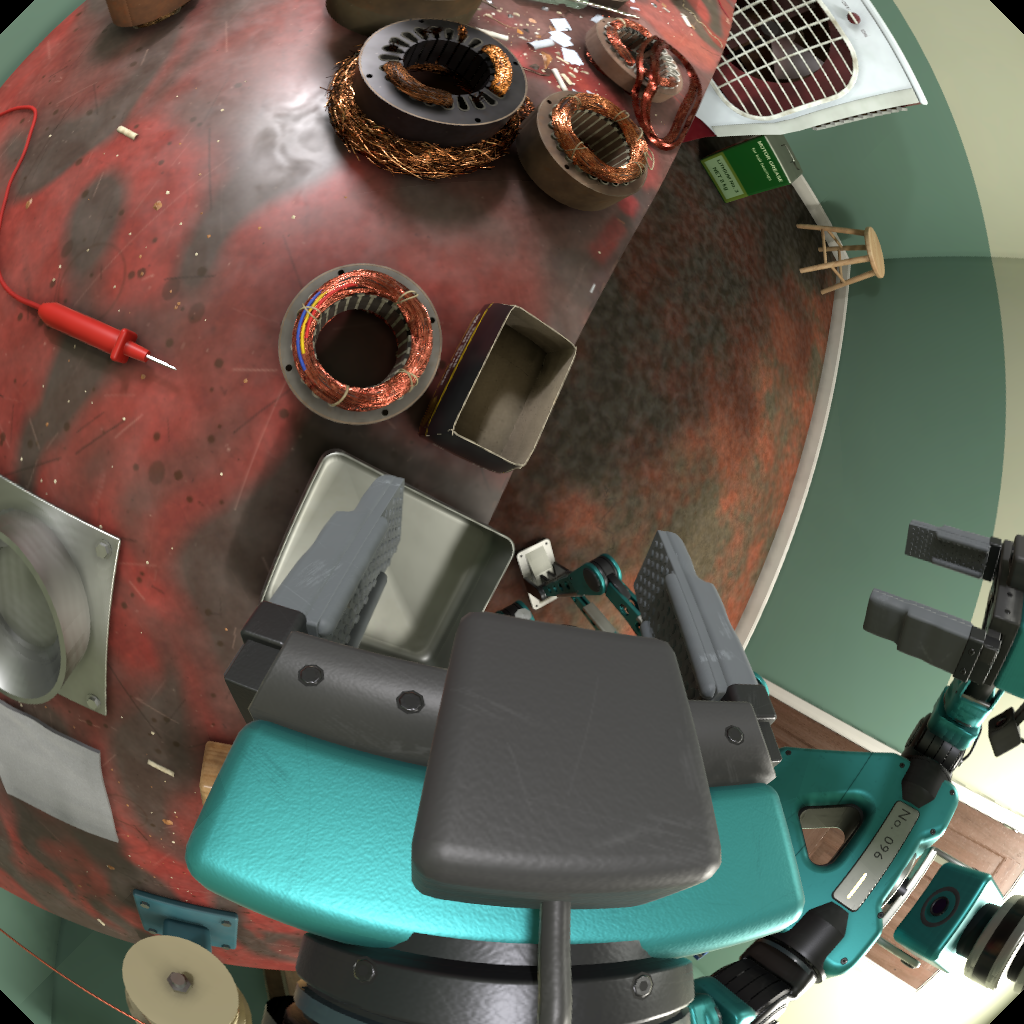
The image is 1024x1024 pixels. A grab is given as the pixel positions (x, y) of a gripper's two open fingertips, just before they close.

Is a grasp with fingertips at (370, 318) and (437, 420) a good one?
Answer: No

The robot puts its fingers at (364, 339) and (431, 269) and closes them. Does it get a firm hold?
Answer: Yes

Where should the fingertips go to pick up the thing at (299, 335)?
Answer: [[310, 271], [356, 323]]

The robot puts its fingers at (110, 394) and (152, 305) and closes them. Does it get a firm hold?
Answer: Yes

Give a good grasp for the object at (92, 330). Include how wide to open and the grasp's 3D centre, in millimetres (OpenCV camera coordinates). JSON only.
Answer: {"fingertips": [[93, 363], [115, 310]], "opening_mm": 39, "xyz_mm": [-275, -118, 171]}

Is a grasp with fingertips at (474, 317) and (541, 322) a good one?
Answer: No

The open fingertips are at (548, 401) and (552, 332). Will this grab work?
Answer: No

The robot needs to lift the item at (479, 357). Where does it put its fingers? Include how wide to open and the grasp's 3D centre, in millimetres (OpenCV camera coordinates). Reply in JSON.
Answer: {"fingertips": [[461, 467], [475, 438]], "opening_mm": 23, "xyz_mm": [-30, -41, 292]}

